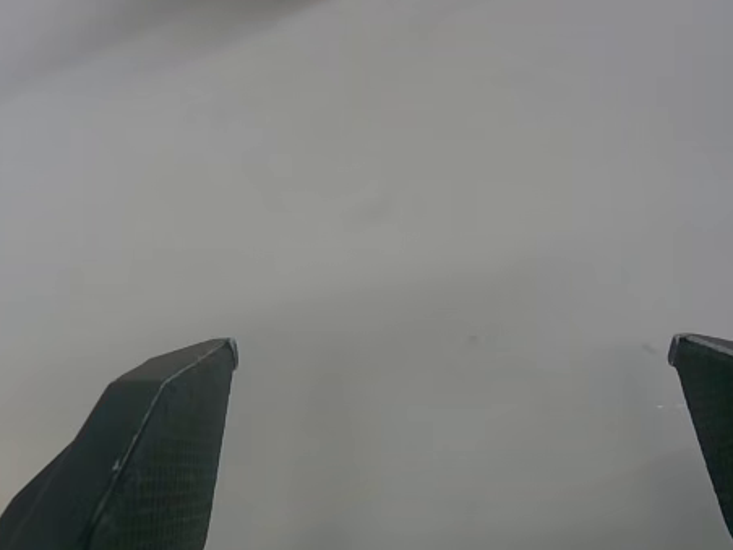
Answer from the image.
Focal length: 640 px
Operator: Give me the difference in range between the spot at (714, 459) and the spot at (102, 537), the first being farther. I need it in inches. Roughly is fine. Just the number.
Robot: 1
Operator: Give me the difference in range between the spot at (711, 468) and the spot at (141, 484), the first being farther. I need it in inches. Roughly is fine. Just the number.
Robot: 1
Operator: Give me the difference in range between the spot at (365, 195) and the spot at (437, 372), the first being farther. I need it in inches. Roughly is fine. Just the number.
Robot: 2
